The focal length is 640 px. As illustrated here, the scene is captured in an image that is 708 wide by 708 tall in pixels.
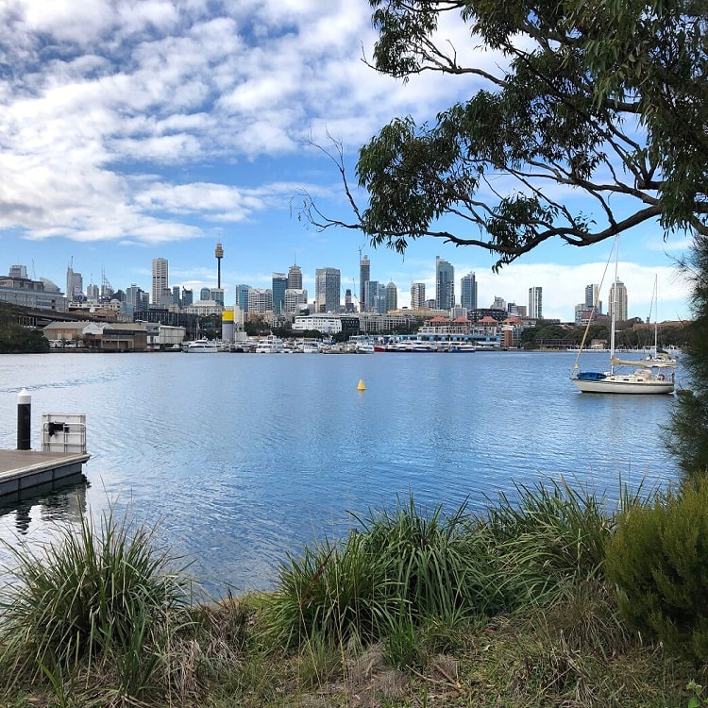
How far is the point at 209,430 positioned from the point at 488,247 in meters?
25.3

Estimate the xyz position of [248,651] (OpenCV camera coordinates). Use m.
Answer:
(-0.84, 2.38, 5.16)

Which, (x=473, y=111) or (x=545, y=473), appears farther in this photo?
(x=545, y=473)

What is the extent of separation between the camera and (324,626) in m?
5.17

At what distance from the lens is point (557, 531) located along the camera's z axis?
6492 millimetres

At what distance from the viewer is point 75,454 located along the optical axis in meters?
19.2

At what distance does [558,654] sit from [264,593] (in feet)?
12.5

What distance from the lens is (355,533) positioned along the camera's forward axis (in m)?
6.70

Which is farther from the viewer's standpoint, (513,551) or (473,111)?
(473,111)

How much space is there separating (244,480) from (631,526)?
17.0 m

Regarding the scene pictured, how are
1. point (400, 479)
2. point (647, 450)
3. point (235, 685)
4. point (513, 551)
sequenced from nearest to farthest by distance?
1. point (235, 685)
2. point (513, 551)
3. point (400, 479)
4. point (647, 450)

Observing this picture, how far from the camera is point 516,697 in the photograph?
395 cm

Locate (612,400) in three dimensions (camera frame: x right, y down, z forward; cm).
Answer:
(1993, 361, 4975)

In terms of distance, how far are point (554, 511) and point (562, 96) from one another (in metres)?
5.12

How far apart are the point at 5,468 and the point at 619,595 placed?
16675 mm

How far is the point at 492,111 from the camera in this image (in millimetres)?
8703

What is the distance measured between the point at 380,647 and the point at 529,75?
713cm

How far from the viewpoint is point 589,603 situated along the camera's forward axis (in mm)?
4875

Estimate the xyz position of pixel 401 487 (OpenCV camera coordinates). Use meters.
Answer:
(1.39, 3.89, 18.75)

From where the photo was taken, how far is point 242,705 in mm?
4121

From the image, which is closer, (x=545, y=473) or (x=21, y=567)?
(x=21, y=567)

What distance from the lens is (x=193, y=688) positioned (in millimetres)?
4410

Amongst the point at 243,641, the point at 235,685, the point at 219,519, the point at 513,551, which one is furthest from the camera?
the point at 219,519
